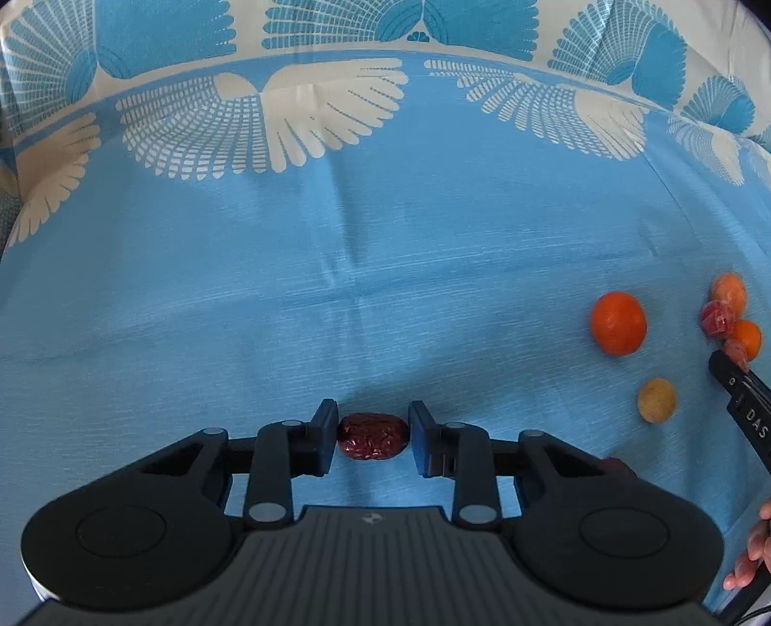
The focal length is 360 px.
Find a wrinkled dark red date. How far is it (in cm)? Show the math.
Position in the image: (372, 436)
Edge pixels: (373, 413), (373, 460)
Size in the image = 460 - 413 = 47 px
Physical size ≈ 1.9 cm
Depth = focal length * physical size / size in the image = 360 * 1.9 / 47 = 14.6 cm
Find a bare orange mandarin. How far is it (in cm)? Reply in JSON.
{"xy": [618, 323], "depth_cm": 16.3}
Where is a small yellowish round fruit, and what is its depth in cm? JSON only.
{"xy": [657, 399], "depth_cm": 15.1}
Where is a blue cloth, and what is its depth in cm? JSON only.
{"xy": [337, 288], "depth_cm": 18.5}
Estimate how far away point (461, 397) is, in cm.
16.6
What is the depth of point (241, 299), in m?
0.18
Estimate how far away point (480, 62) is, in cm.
27.7
